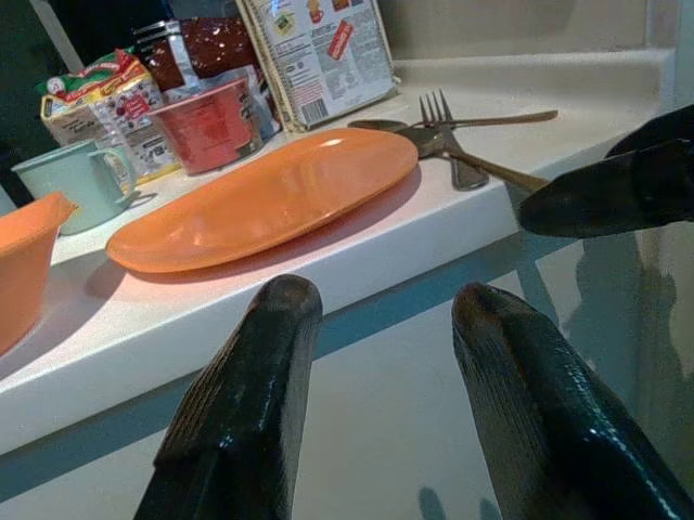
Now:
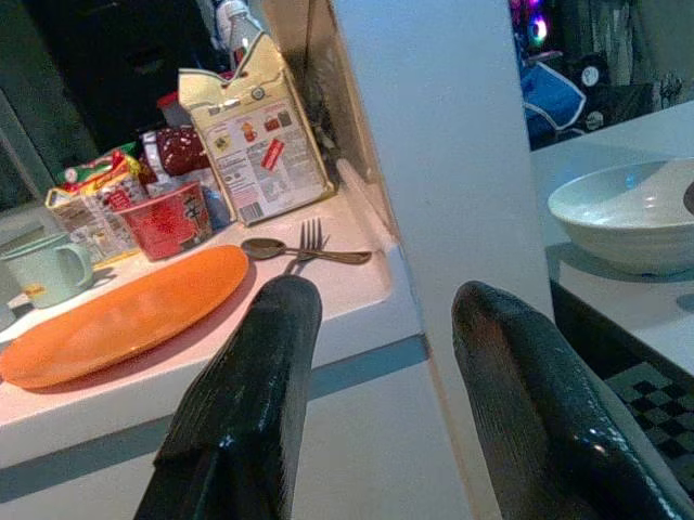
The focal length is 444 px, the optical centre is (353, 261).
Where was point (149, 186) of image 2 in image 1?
[171, 92]
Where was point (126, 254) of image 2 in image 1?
[147, 177]
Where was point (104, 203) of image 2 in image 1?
[118, 112]
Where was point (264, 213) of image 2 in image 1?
[328, 113]
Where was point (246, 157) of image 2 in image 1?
[311, 42]
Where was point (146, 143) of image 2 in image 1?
[171, 34]
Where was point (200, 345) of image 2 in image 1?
[414, 201]
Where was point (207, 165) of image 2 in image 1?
[248, 61]
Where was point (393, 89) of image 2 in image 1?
out of view
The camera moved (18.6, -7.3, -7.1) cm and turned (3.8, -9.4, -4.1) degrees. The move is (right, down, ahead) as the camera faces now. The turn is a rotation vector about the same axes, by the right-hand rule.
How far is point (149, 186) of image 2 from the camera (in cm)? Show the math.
Match in image 1: (171, 92)
Lens distortion: small
Without the rotation = (171, 92) rotated by (-3.8, 9.4, 4.1) degrees = (265, 123)
Shift in x = 265 − 149 = 116 px
Pixels from centre = 265 − 353 = -88 px
Depth = (focal length × move right − pixels from centre × move ahead) / shift = (444 × 18.6 − (-88) × (-7.1)) / 116 = (8258.4 − 624.8) / 116 = 7633.6 / 116 = 65.8 cm
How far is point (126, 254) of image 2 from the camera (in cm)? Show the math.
Match in image 1: (147, 177)
Lens distortion: small
Without the rotation = (147, 177) rotated by (-3.8, 9.4, 4.1) degrees = (237, 200)
Shift in x = 237 − 126 = 111 px
Pixels from centre = 237 − 353 = -116 px
Depth = (focal length × move right − pixels from centre × move ahead) / shift = (444 × 18.6 − (-116) × (-7.1)) / 111 = (8258.4 − 823.6) / 111 = 7434.8 / 111 = 67.0 cm
